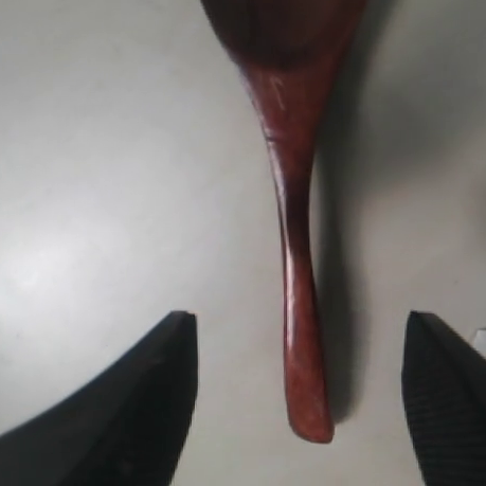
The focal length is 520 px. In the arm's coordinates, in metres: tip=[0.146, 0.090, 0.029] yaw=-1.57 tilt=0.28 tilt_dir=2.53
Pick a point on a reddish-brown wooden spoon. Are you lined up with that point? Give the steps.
Reddish-brown wooden spoon: pixel (284, 28)
Spot straight below the gripper: (319, 273)
Offset right in the picture ≈ -0.010 m
Offset up in the picture ≈ 0.064 m
Picture right, in the arm's axes = (cos(yaw), sin(yaw)) = (cos(-1.57), sin(-1.57)) = (0.001, -1.000)
Picture up, in the arm's axes = (-sin(yaw), cos(yaw)) = (1.000, 0.001)
Move = offset right × picture right + offset up × picture up = -0.010 × (0.001, -1.000) + 0.064 × (1.000, 0.001) = (0.064, 0.010) m
New position = tip + move = (0.146, 0.090) + (0.064, 0.010) = (0.210, 0.100) m
Length of the move = √(0.064² + 0.010²) = 0.065 m
Lined up (within 0.02 m)? 0.065 ≥ 0.02, so no
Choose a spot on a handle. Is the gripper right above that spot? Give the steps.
Handle: pixel (310, 419)
Spot straight below the gripper: (319, 273)
Offset right in the picture ≈ 0.001 m
Offset up in the picture ≈ -0.056 m
Picture right, in the arm's axes = (cos(yaw), sin(yaw)) = (cos(-1.57), sin(-1.57)) = (0.001, -1.000)
Picture up, in the arm's axes = (-sin(yaw), cos(yaw)) = (1.000, 0.001)
Move = offset right × picture right + offset up × picture up = 0.001 × (0.001, -1.000) + (-0.056) × (1.000, 0.001) = (-0.056, -0.001) m
New position = tip + move = (0.146, 0.090) + (-0.056, -0.001) = (0.090, 0.089) m
Length of the move = √((-0.056)² + (-0.001)²) = 0.056 m
Lined up (within 0.02 m)? 0.056 ≥ 0.02, so no
